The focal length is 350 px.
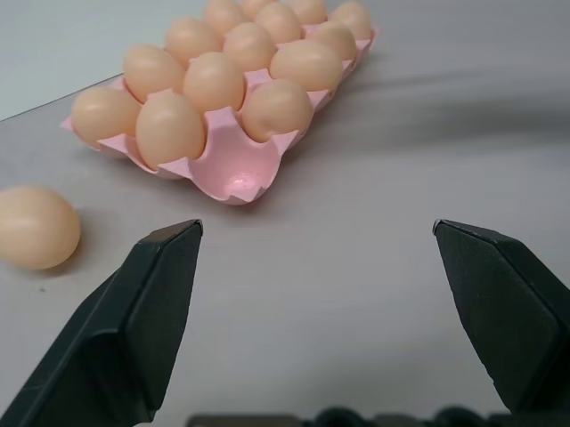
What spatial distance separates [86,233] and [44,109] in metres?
0.139

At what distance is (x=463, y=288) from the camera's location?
0.089 metres

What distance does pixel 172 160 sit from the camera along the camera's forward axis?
195 millimetres

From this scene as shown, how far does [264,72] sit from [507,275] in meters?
0.206

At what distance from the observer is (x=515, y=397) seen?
0.224ft

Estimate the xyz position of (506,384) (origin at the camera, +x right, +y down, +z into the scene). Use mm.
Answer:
(46, 35, 71)

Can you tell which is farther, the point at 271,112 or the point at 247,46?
the point at 247,46

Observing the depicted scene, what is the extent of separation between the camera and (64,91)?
0.283 m

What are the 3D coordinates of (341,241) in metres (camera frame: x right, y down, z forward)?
(0.031, 0.014, 0.192)

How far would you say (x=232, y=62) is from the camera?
0.225m

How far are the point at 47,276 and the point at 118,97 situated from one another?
0.361 feet

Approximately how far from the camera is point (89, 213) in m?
0.203

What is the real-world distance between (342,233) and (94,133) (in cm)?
15.4

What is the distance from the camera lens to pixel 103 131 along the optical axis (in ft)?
0.660

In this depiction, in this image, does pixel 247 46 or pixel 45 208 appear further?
pixel 247 46

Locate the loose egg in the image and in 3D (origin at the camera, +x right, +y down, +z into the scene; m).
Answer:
(36,226), at (-0.116, 0.005, 0.161)

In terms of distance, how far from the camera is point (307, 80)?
224 millimetres
